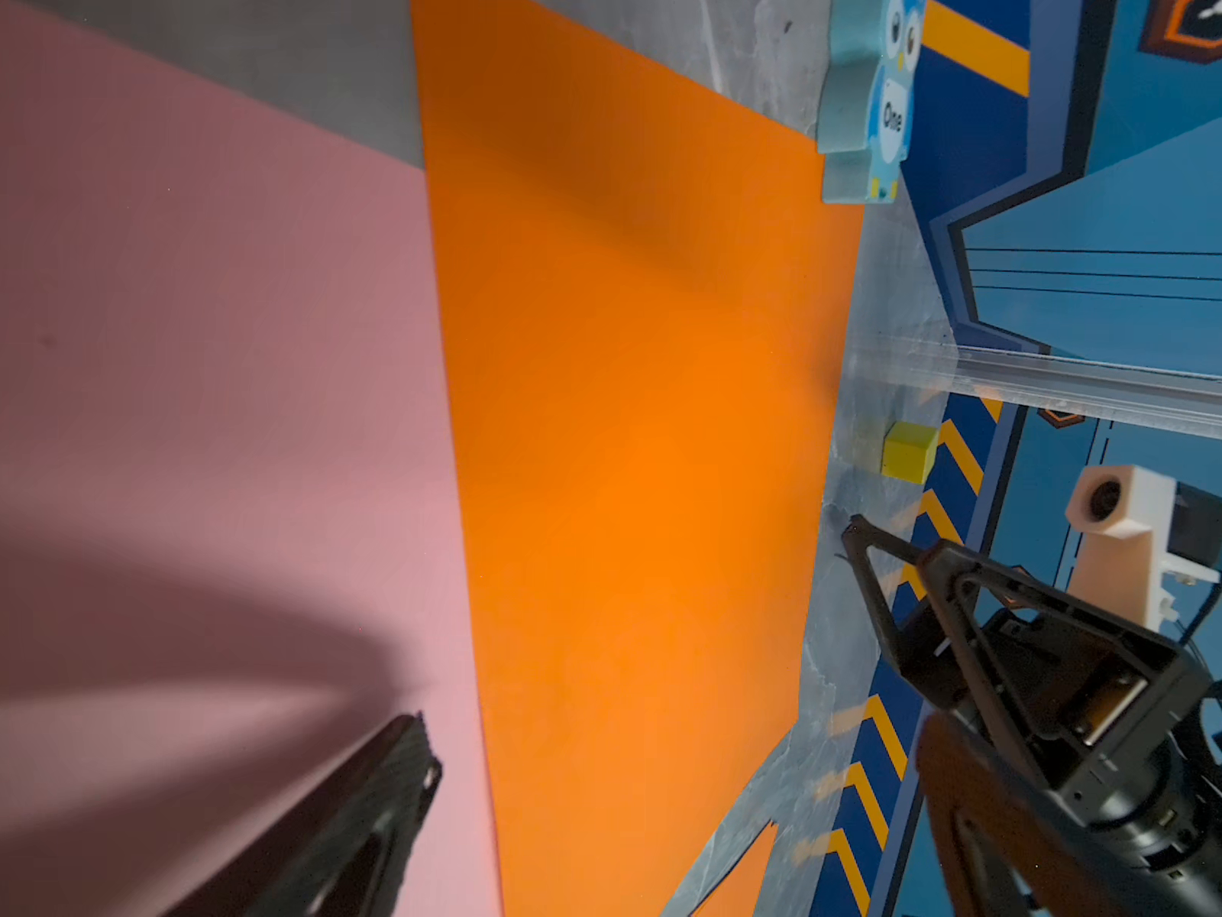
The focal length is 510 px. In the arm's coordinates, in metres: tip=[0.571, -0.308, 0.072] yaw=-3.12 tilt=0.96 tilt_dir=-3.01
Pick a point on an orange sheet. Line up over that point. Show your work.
Orange sheet: at (644, 253)
Where the gripper would land: (514, 635)
Gap right in the image ≈ 0.049 m
Gap up in the image ≈ 0.078 m
Image right, in the arm's axes = (cos(yaw), sin(yaw)) = (cos(-3.12), sin(-3.12)) = (-1.000, -0.022)
Image up, in the arm's axes = (-sin(yaw), cos(yaw)) = (0.022, -1.000)
Move = gap right × image right + gap up × image up = 0.049 × (-1.000, -0.022) + 0.078 × (0.022, -1.000) = (-0.047, -0.079) m
Goal = tip + move = (0.571, -0.308) + (-0.047, -0.079) = (0.524, -0.387) m
Distance to move = √((-0.047)² + (-0.079)²) = 0.092 m
Already lined up (within 0.02 m)? 0.092 ≥ 0.02, so no
